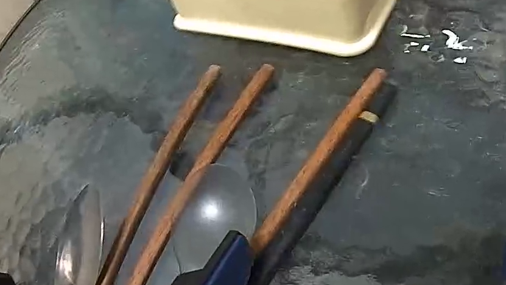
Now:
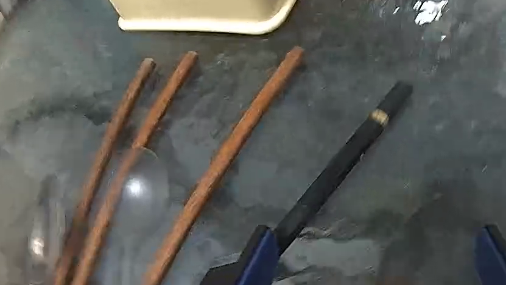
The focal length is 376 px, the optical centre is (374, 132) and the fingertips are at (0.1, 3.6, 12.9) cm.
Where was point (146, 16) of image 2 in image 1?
[211, 18]
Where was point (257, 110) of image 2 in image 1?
[337, 135]
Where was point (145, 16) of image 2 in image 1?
[210, 18]
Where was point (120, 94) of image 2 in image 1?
[174, 99]
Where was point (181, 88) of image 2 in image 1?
[254, 103]
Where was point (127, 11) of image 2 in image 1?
[188, 10]
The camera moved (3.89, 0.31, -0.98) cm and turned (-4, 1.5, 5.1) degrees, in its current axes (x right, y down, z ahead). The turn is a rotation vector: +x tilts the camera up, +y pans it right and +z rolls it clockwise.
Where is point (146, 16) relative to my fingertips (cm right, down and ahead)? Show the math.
In image 1: (211, 18)
Lens distortion: too large to triangulate
Depth by eye ≈ 20.2 cm
Right of the camera ≈ -14.8 cm
Down from the camera ≈ -7.5 cm
From the fingertips = (right, down, depth) - fingertips = (-14.8, -7.5, 20.2) - (0.1, 3.6, 12.9) = (-14.9, -11.1, 7.3) cm
If I closed now, would that point be between the fingertips? no
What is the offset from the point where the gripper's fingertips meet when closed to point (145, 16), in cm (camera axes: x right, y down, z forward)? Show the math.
In image 1: (210, 18)
Lens distortion: too large to triangulate
Depth by eye ≈ 20.2 cm
Right of the camera ≈ -14.8 cm
Down from the camera ≈ -7.5 cm
From the fingertips = (right, down, depth) - fingertips = (-14.8, -7.5, 20.2) - (0.1, 3.6, 12.9) = (-14.9, -11.1, 7.3) cm
If I closed now, would that point be between the fingertips? no
